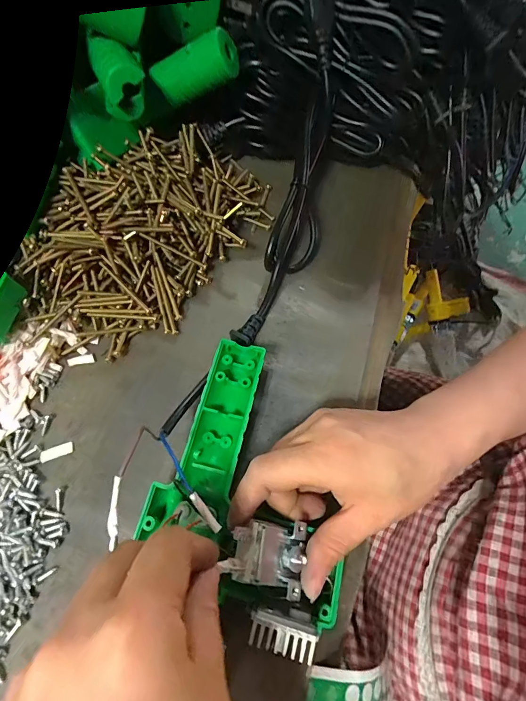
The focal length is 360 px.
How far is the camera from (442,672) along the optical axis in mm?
228

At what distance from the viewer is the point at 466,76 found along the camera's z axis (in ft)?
1.087

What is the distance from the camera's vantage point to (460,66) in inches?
12.12

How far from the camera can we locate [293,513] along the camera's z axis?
0.686 feet

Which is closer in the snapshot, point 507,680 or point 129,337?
point 507,680

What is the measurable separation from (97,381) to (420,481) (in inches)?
8.88

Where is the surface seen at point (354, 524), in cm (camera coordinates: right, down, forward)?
(4.8, 9.2, 18.9)

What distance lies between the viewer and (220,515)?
224mm

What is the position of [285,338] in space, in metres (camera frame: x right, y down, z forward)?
(0.018, -0.010, 0.286)

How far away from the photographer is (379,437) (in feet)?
0.631

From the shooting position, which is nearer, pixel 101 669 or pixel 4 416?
pixel 101 669

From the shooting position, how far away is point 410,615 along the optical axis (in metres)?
0.257

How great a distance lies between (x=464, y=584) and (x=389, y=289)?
0.219 meters

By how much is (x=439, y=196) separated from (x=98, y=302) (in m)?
0.365

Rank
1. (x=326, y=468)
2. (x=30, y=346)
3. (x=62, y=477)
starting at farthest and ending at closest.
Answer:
(x=30, y=346)
(x=62, y=477)
(x=326, y=468)

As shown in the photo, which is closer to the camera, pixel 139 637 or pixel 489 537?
pixel 139 637

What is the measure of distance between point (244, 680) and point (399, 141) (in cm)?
43.4

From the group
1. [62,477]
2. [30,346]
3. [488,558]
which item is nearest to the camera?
[488,558]

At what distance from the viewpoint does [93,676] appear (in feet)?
0.319

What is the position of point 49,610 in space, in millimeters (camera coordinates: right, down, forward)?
(-126, 154, 212)

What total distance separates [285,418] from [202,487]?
2.88 inches

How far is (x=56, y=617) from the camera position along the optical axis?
0.211 meters

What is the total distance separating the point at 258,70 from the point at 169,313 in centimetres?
21.9
